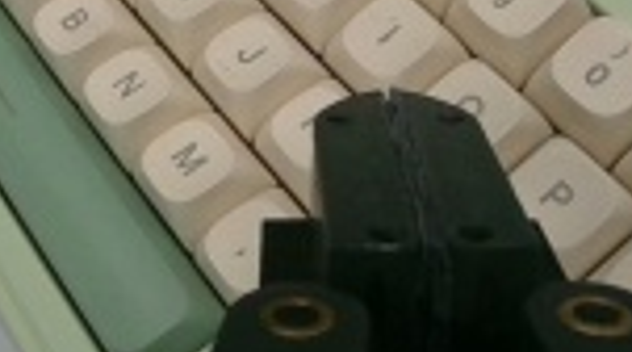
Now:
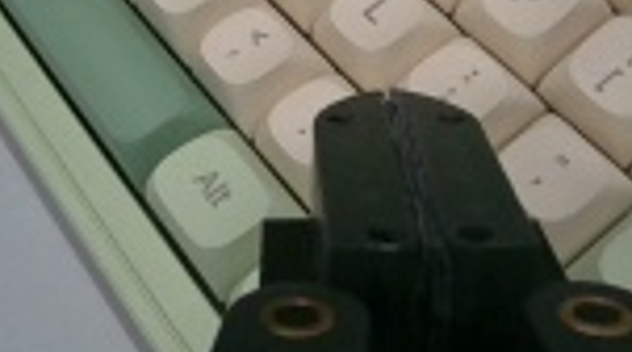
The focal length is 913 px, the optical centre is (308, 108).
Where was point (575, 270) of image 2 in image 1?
out of view
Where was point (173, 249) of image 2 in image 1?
out of view
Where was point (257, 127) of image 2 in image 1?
hidden
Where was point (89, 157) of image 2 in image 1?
out of view
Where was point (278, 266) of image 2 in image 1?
on the gripper
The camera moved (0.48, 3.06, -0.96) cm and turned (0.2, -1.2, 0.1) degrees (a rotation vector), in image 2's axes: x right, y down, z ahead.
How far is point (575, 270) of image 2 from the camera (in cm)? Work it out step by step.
Match in image 1: out of view, so can't triangulate
Depth ~ 12.0 cm
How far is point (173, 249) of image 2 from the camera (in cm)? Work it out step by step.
Match in image 1: out of view, so can't triangulate
Depth ~ 13.8 cm
